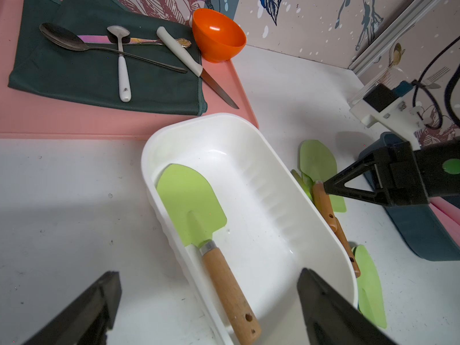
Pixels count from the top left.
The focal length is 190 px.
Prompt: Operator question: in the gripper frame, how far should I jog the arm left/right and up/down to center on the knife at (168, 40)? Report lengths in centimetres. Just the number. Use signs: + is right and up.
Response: (-7.6, 12.5)

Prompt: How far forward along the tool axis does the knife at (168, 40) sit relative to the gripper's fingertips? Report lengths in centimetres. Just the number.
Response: 35.6

